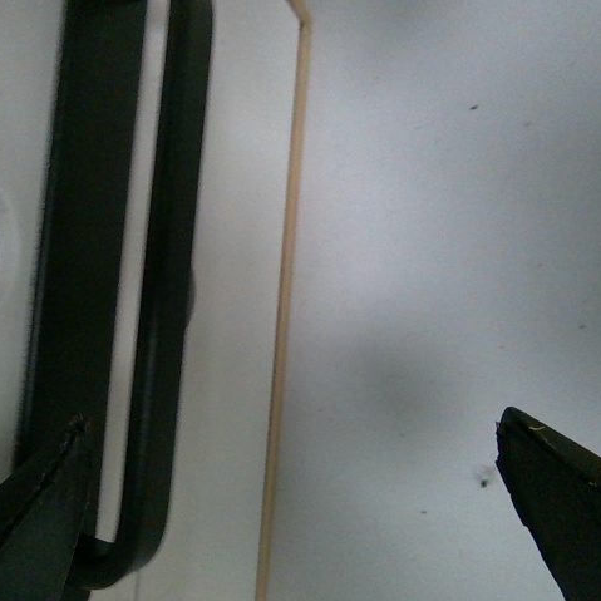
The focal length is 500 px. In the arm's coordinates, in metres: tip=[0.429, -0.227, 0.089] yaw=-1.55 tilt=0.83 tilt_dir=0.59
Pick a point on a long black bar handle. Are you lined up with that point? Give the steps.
Long black bar handle: at (103, 563)
Spot straight below the gripper: (417, 398)
Gap right in the picture ≈ -0.046 m
Gap up in the picture ≈ -0.037 m
Picture right, in the arm's axes = (cos(yaw), sin(yaw)) = (cos(-1.55), sin(-1.55)) = (0.021, -1.000)
Picture up, in the arm's axes = (-sin(yaw), cos(yaw)) = (1.000, 0.021)
Move = gap right · picture right + gap up · picture up = -0.046 · (0.021, -1.000) + (-0.037) · (1.000, 0.021) = (-0.038, 0.045) m
Goal = tip + move = (0.429, -0.227) + (-0.038, 0.045) = (0.391, -0.182) m
Length of the move = √((-0.038)² + 0.045²) = 0.059 m
Lined up (within 0.02 m)? 0.059 ≥ 0.02, so no
